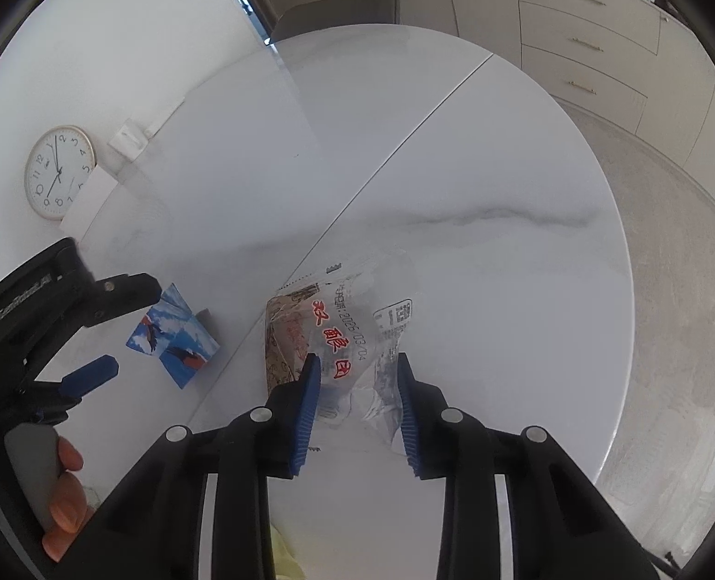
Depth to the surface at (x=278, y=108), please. 31.3 centimetres.
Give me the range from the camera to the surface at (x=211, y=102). 44.8 centimetres.
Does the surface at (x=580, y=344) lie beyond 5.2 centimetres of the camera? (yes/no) Yes.
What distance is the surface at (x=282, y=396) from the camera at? 8.8 centimetres.
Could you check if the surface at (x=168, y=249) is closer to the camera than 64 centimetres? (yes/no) Yes.
